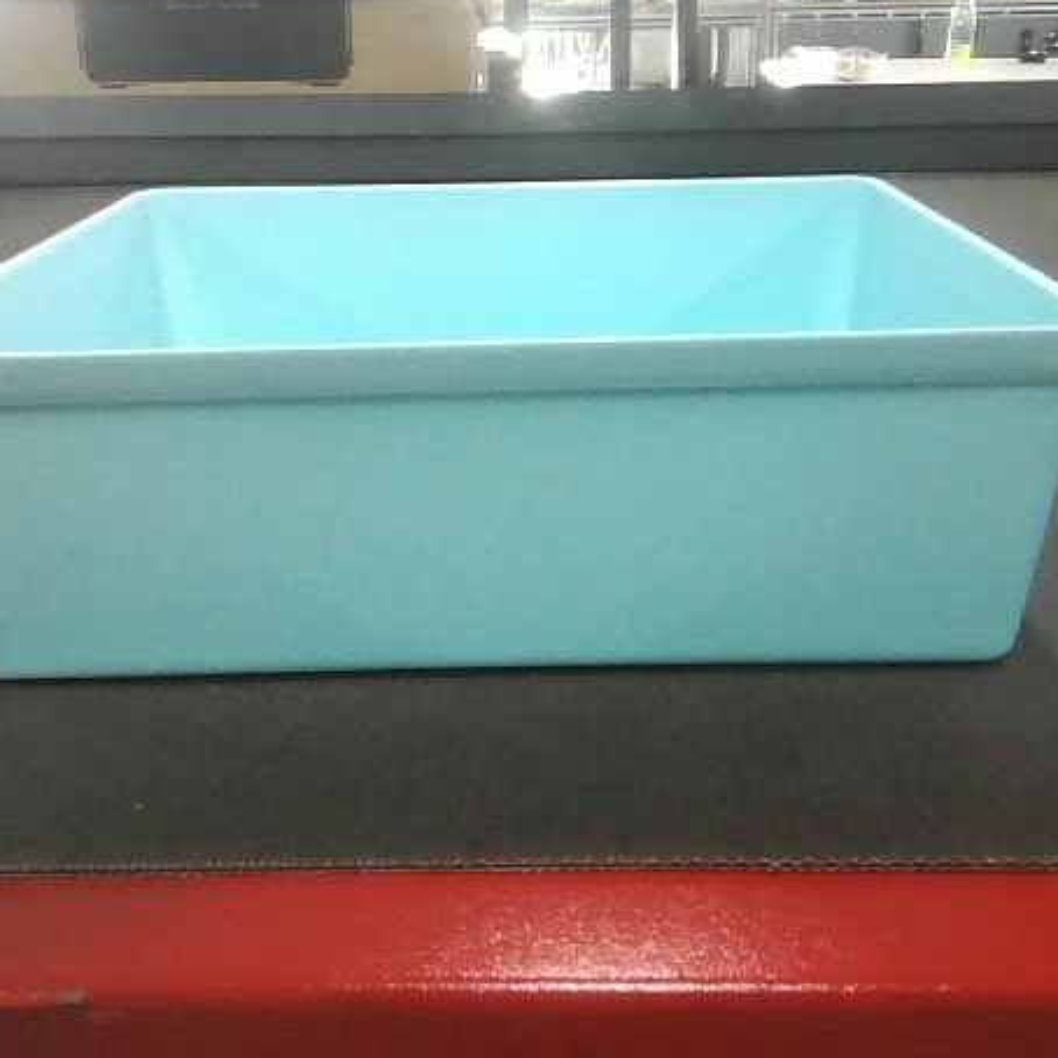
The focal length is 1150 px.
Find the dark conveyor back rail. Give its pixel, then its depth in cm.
(1026, 127), 105.0 cm
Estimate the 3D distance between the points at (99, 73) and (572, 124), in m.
0.447
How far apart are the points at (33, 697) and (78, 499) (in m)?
0.065
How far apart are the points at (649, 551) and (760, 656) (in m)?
0.046
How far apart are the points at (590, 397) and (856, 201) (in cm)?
26.0
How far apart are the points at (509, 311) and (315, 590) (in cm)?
23.3
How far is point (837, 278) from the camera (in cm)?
50.7
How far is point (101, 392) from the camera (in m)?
0.288
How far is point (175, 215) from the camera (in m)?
0.505
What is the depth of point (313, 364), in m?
0.284
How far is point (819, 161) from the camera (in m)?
1.062
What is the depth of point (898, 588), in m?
0.314
